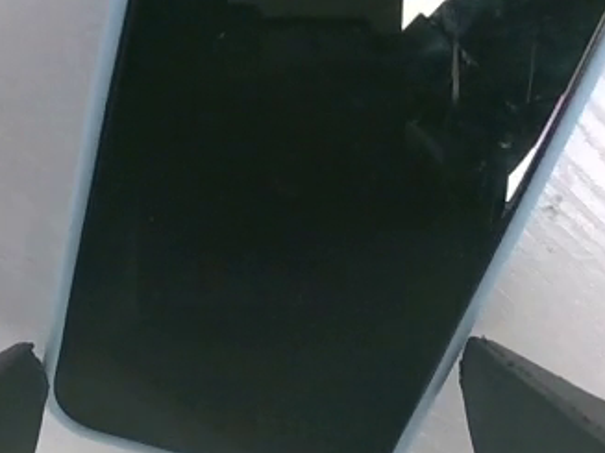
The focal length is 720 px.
**How much farther forward along the gripper's axis is the phone at x=378, y=2 than the fingertips? Report lengths in millimetres. Number only.**
25

**teleop check: sideways distance from claw to the phone at x=378, y=2? Report lengths in millimetres. Number only. Use signs: + is right.**
+20

